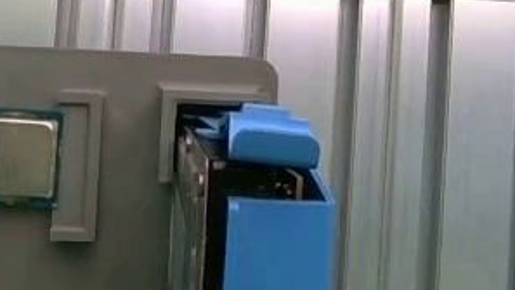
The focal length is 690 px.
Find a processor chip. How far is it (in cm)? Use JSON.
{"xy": [11, 143], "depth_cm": 26.2}
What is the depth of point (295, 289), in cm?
12.4
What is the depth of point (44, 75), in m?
0.275
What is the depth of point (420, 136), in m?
0.290
